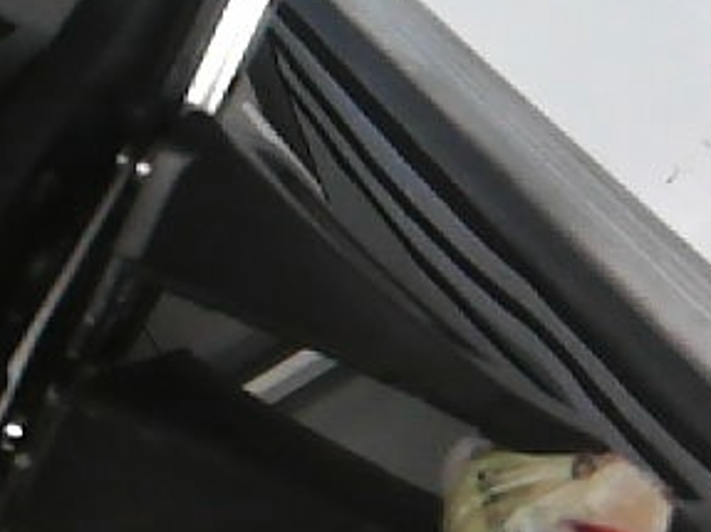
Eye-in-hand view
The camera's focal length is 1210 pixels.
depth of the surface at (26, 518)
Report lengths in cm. It's roughly 17.1 cm from the lens.
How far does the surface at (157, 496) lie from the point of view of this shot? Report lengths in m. Around 0.168 m.
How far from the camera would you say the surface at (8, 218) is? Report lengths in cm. It's about 15.8 cm away.
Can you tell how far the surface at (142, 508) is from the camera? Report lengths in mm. I'd say 169 mm.
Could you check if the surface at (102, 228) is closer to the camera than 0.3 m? yes
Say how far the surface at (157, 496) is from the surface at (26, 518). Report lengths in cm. Around 1.9 cm, point to point.
